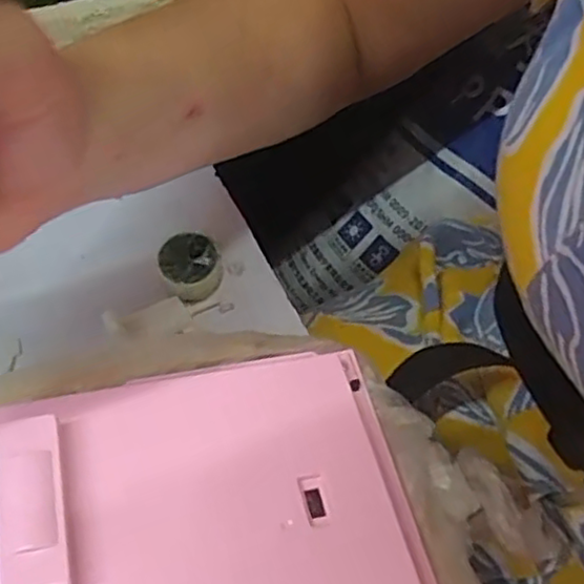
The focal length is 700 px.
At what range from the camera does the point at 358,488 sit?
258mm

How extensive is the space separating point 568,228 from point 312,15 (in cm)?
14.5

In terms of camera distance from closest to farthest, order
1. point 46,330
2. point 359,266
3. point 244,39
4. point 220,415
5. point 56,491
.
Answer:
1. point 56,491
2. point 220,415
3. point 244,39
4. point 46,330
5. point 359,266

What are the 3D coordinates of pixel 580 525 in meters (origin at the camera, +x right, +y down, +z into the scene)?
(0.117, 0.097, 0.317)

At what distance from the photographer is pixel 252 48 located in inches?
11.23

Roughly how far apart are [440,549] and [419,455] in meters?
0.035

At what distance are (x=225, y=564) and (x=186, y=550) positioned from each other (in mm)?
13

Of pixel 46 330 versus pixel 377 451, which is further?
pixel 46 330

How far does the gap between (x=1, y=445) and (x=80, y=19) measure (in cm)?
32.1

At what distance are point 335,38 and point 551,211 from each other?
0.431 feet

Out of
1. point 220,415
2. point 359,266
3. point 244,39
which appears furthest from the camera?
point 359,266

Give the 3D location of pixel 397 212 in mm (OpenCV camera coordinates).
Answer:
(126, -101, 906)

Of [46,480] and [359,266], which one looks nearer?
[46,480]

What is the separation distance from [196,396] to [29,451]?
0.063 m

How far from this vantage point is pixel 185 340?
291 millimetres

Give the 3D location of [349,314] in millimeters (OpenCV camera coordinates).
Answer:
(33, 13, 449)

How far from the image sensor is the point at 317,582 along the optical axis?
0.769 ft

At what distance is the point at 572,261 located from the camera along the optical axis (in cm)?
23.9

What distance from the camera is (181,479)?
0.238m

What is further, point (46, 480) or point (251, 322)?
point (251, 322)

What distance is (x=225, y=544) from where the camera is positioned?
23.2cm

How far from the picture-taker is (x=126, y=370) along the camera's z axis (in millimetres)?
277

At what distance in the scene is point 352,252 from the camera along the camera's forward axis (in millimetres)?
937
